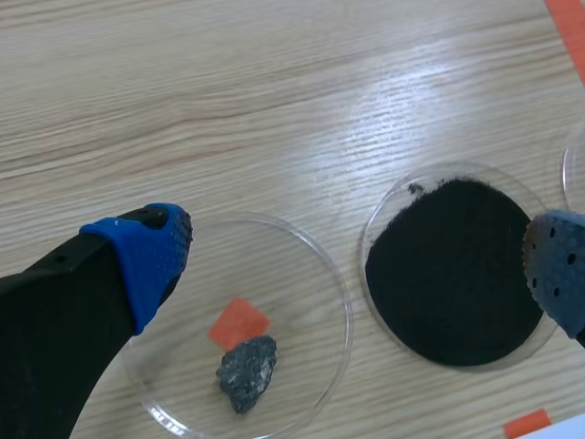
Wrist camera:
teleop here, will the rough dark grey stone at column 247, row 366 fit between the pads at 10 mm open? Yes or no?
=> no
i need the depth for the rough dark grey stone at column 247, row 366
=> Roughly 17.1 cm.
